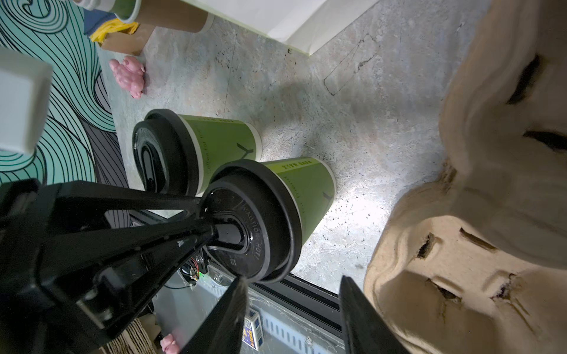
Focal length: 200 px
Is the coffee cup located at (220, 140) farther right than the robot hand?
[A] No
[B] Yes
Answer: A
The black lid located at (270, 214) won't move. To reach it, does the coffee cup located at (220, 140) go up or down in the image?
[A] down
[B] up
Answer: A
Gripper needs clearance from the black lid located at (270, 214). Right or left?
[A] left
[B] right
Answer: B
